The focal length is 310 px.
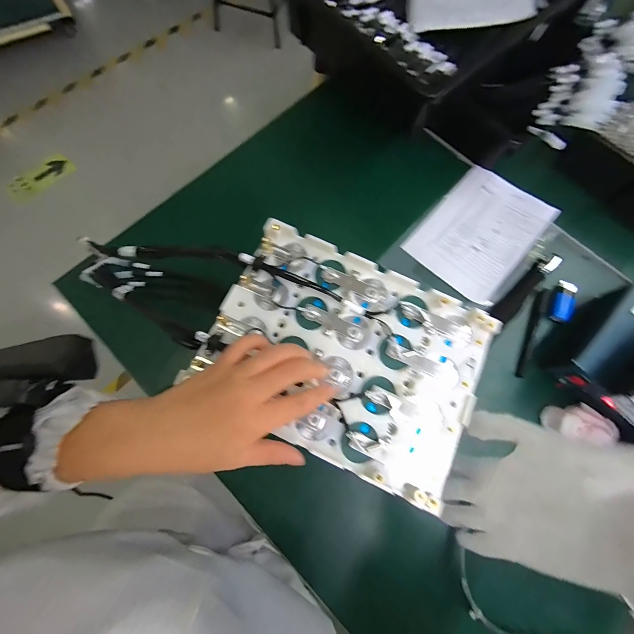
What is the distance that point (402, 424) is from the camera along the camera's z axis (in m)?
0.272

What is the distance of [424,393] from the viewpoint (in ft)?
0.913

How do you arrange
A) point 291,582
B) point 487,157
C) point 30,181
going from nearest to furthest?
point 291,582 < point 487,157 < point 30,181

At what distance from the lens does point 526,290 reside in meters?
0.460

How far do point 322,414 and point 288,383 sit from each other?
0.062 metres

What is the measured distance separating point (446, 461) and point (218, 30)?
8.948ft

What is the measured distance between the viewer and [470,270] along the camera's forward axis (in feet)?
1.527

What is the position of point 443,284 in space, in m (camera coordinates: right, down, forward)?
(0.189, -0.049, 0.465)

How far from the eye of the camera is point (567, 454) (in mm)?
213

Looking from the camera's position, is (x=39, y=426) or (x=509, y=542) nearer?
(x=39, y=426)

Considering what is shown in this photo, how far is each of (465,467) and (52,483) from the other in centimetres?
31.6

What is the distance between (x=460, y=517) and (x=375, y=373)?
14.6 cm

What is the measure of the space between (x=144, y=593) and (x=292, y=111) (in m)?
0.625

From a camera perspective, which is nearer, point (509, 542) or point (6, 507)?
point (6, 507)

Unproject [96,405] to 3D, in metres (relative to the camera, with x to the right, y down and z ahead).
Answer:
(-0.149, 0.060, 0.211)

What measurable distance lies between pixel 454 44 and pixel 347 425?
520 millimetres

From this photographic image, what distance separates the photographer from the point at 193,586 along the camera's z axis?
0.693ft

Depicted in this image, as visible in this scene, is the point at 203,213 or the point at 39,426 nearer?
the point at 39,426

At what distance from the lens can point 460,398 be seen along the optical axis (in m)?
0.277

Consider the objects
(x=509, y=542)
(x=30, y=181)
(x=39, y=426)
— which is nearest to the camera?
(x=39, y=426)

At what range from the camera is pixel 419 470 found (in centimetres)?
26.3

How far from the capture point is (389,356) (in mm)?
286

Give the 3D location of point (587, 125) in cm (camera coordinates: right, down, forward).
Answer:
(36.3, -25.7, 41.8)
